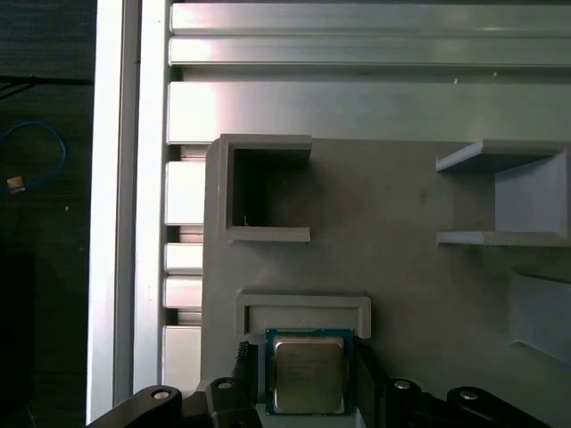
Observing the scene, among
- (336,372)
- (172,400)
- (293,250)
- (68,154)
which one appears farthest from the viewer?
(68,154)

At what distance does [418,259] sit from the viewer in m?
0.162

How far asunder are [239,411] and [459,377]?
118mm

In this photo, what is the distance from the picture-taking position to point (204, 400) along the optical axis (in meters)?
0.104

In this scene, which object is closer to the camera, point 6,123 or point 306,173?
point 306,173

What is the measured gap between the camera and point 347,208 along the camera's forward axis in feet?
0.537

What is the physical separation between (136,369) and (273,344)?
0.244ft

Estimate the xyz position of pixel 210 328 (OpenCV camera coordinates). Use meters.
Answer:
(-0.035, 0.051, 0.162)

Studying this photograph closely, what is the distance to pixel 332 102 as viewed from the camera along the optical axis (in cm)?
17.1

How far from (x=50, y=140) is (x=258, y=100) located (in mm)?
1125

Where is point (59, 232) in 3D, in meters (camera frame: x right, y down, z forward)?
(-0.665, 0.041, 1.026)

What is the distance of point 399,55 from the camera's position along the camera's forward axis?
0.173m

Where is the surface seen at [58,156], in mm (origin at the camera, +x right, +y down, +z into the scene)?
(-677, -184, 1040)

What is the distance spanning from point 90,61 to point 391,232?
118.7 centimetres

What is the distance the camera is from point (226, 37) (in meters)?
0.174

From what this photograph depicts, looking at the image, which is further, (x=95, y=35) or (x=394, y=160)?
(x=95, y=35)

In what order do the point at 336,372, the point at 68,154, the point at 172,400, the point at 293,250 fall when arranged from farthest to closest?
the point at 68,154 → the point at 293,250 → the point at 336,372 → the point at 172,400

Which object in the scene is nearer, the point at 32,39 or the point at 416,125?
the point at 416,125

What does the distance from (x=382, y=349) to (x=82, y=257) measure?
3.516ft

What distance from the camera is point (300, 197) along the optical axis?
0.164m

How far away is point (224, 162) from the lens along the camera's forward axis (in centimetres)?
12.6

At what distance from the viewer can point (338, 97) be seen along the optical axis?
0.171 m

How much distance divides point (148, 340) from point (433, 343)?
135 mm
